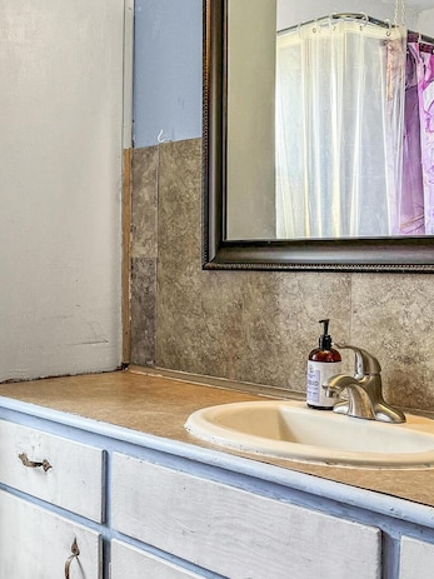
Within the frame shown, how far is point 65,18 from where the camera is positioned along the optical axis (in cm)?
217

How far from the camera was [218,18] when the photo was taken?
2052 millimetres

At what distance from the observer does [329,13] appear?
1805mm

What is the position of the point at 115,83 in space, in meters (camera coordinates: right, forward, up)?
(-0.28, 2.29, 0.57)

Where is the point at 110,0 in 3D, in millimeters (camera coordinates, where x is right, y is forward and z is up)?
(-292, 2279, 784)

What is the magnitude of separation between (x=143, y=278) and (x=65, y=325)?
0.26m

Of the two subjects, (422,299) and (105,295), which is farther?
(105,295)

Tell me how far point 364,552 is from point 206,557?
12.8 inches

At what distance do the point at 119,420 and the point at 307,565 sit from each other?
20.8 inches

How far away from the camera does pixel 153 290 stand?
2.24m

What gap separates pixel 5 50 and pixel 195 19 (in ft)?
1.61

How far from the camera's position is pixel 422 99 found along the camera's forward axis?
1622mm

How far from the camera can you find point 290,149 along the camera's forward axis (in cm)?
188

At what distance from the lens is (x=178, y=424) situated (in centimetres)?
152

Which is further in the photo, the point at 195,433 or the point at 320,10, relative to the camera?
the point at 320,10

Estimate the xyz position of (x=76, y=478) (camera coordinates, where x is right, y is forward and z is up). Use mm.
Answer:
(-281, 1594, -378)

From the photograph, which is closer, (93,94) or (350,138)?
(350,138)

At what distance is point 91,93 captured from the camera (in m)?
2.23

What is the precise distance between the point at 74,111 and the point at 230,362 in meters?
0.79

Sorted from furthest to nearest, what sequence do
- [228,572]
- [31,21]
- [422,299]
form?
[31,21]
[422,299]
[228,572]

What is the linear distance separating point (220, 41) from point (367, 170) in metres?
0.57

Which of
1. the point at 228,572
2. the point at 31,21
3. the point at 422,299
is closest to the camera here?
the point at 228,572

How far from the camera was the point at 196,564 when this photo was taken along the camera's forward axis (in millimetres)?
1329
